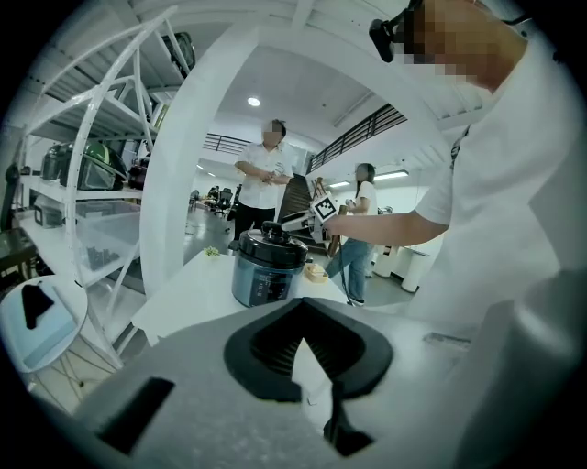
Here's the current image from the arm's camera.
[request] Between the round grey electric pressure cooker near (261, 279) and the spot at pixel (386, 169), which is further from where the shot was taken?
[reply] the spot at pixel (386, 169)
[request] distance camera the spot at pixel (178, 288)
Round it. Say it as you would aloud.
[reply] thirty-nine centimetres
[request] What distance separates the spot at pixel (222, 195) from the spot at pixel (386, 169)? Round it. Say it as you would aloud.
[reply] five hundred sixty-six centimetres
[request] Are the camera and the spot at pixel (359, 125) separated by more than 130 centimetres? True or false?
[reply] true
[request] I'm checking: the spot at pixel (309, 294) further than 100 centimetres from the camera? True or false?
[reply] false
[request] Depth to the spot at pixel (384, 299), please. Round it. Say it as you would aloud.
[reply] one hundred sixty-nine centimetres
